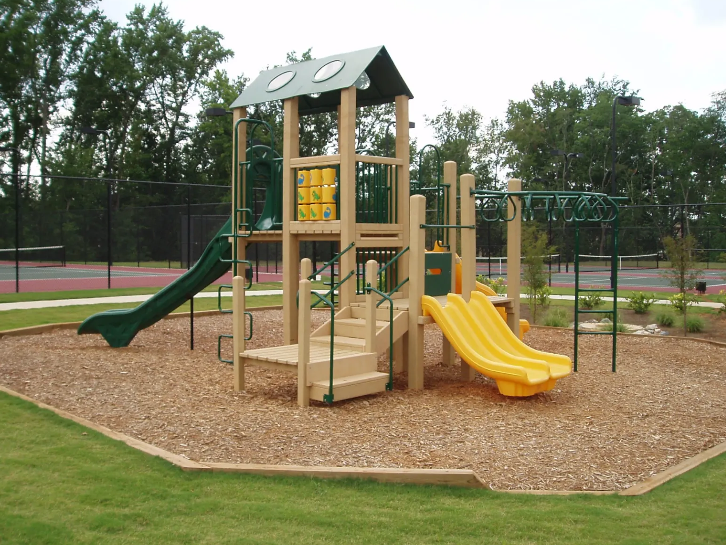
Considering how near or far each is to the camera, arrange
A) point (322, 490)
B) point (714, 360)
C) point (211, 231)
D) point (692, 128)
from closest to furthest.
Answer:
1. point (322, 490)
2. point (714, 360)
3. point (211, 231)
4. point (692, 128)

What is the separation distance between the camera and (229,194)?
2009 inches

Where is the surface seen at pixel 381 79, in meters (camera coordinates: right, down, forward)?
(0.25, -2.54, 9.67)

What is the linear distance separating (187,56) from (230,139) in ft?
28.5

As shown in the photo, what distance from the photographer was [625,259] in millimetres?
43005

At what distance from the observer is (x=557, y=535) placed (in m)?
4.19

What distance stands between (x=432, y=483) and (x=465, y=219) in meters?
4.29

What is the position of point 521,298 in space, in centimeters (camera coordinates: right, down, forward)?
(389, 65, 1798)

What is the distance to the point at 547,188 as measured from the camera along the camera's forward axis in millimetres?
59574

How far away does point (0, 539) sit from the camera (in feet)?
13.0

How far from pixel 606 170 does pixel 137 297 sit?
47.8 meters

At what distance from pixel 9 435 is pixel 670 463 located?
5.23 meters

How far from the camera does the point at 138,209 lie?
115ft

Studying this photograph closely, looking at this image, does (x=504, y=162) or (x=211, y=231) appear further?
(x=504, y=162)

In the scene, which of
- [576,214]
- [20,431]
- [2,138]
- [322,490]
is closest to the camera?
[322,490]

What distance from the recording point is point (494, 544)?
4.07 m

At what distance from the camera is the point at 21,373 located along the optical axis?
335 inches

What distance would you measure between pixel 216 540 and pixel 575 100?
67.0m

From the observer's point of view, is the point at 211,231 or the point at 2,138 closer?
the point at 211,231

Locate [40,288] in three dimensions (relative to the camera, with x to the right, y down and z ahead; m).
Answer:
(-9.59, 0.48, 21.79)

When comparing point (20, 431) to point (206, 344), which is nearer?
point (20, 431)

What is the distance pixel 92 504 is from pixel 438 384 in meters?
4.98

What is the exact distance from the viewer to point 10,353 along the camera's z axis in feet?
31.8
